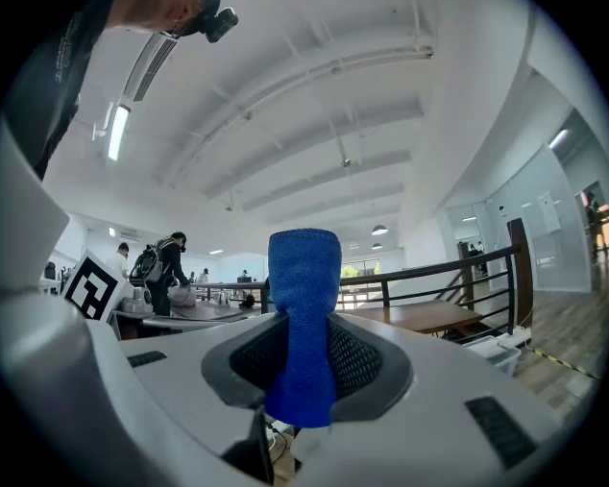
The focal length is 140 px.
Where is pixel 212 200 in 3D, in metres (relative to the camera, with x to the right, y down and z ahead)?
(-2.754, -1.293, 3.881)

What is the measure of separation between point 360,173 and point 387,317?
3768mm

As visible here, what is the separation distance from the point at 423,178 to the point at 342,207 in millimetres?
2883

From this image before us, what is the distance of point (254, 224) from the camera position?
572.4cm

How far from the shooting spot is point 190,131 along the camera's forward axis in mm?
1712

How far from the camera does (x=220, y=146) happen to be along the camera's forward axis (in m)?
2.363

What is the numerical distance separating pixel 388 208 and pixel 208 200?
6.333m

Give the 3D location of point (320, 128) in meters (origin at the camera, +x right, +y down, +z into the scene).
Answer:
(0.290, -2.160, 2.304)

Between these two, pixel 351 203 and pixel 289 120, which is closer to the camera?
pixel 289 120

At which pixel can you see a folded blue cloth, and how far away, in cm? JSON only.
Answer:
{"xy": [303, 325], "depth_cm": 9.8}

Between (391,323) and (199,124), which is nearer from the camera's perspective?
(391,323)

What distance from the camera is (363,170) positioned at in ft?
11.221

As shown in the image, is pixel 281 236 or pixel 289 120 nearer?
pixel 281 236

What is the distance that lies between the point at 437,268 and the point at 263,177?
3989 mm

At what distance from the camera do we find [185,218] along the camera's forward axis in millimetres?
4282

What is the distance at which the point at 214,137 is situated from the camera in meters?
1.872

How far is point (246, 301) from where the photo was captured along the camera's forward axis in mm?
1534

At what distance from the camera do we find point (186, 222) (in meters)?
4.482
